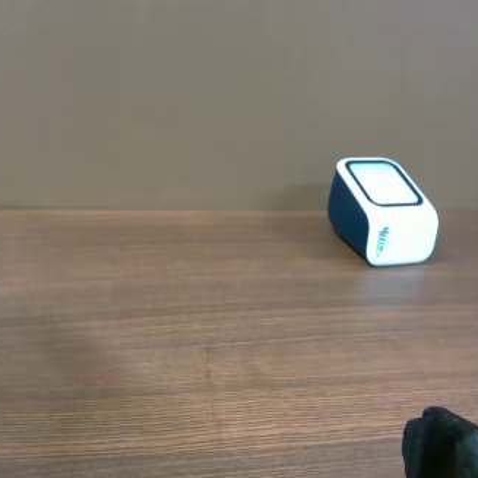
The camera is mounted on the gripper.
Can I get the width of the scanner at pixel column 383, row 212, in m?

Measured across, the scanner at pixel column 383, row 212 comes to 0.119 metres.

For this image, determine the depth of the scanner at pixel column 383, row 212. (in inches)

The scanner at pixel column 383, row 212 sits 19.9 inches from the camera.

